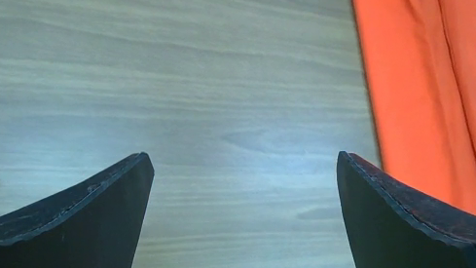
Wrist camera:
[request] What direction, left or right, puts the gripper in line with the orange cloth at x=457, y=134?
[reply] To reach the orange cloth at x=457, y=134, the hand has to go right.
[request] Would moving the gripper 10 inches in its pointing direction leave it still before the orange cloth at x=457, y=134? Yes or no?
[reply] No
